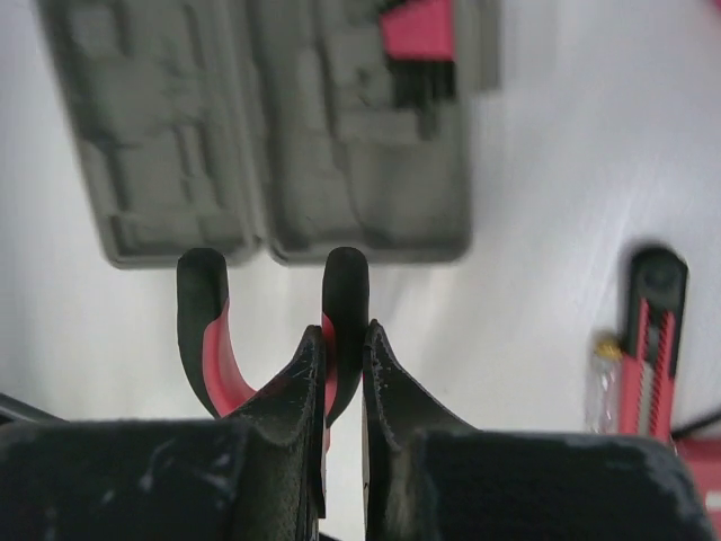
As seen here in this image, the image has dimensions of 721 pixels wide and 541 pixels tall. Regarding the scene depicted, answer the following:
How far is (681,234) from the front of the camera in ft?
0.707

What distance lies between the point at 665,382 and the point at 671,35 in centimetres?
16.7

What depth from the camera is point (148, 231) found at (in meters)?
0.300

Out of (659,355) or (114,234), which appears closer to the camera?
(659,355)

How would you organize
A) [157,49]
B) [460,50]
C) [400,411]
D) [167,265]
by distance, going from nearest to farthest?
[400,411]
[460,50]
[157,49]
[167,265]

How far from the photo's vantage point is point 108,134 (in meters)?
0.286

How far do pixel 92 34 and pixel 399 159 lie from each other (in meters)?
0.201

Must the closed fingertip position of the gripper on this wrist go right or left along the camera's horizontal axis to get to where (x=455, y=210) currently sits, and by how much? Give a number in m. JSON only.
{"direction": "right", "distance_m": 0.054}

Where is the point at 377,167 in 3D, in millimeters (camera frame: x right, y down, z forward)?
(10, -60, 247)

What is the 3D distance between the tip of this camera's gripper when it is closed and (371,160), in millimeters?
130

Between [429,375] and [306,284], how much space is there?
99 millimetres

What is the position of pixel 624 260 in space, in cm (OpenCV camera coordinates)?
(13.7, -0.7, 22.7)

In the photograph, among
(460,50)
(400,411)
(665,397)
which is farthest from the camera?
(665,397)

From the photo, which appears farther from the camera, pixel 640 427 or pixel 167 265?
pixel 167 265

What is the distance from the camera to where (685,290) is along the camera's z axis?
0.211 meters

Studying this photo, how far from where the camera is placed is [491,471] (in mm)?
32

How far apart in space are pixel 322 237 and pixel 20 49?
0.847 ft

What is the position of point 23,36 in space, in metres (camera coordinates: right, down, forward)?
(-0.234, -0.165, 0.303)

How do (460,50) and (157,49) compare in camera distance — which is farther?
(157,49)

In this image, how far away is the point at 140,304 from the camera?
1.133 ft

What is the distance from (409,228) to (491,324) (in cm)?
7.5

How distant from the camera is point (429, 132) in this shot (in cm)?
22.5

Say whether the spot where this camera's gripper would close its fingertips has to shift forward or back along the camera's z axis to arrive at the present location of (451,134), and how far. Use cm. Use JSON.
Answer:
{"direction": "forward", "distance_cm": 7.5}

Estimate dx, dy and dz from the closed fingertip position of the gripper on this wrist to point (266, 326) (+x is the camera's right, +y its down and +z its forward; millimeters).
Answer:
(-63, 17, 163)

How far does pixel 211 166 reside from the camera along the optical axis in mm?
271

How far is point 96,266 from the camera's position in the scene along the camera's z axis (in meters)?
0.348

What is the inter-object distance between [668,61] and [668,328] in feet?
0.412
